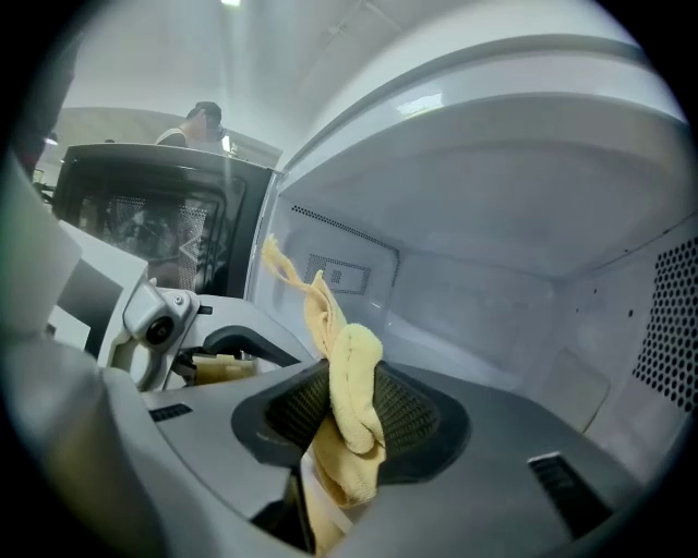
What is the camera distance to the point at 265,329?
0.377ft

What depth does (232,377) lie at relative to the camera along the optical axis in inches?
6.55

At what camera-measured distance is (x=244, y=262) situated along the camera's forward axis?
16.8cm

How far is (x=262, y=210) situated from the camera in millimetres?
164

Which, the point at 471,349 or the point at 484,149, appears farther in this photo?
the point at 471,349

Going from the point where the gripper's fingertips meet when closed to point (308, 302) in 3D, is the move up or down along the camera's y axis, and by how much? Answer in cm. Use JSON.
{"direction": "up", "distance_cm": 3.6}

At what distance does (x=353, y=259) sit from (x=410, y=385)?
0.24m

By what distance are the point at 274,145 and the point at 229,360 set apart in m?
2.49

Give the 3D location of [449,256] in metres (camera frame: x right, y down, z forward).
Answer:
(0.176, -0.039, 0.268)

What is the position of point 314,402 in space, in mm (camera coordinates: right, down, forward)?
(-21, 71, 80)

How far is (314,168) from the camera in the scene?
0.10 metres

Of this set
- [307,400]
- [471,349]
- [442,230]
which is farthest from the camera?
[471,349]

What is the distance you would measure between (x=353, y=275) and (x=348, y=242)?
0.240ft

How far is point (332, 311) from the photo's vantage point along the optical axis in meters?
0.11

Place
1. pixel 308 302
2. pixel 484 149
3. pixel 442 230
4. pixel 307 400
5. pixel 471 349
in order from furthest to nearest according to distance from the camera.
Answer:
1. pixel 471 349
2. pixel 442 230
3. pixel 308 302
4. pixel 307 400
5. pixel 484 149

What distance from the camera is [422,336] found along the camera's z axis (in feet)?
1.00

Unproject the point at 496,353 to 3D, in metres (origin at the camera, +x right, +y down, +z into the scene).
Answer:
(0.238, 0.123, 0.203)

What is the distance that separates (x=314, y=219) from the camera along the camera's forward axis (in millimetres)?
196

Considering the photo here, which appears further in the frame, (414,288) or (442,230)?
(414,288)

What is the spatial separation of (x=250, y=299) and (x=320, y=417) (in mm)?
149

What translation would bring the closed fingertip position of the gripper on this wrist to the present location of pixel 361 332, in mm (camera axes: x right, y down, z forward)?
(13, -19, -7)

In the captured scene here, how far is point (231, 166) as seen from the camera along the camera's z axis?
0.446 ft

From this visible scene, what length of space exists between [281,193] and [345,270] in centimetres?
16.7

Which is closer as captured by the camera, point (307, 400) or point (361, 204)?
point (307, 400)

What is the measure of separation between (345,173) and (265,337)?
0.13 metres

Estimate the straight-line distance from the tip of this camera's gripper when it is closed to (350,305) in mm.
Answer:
206

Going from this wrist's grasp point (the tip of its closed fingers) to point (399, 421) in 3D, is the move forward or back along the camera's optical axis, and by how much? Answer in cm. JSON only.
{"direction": "back", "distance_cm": 3.8}
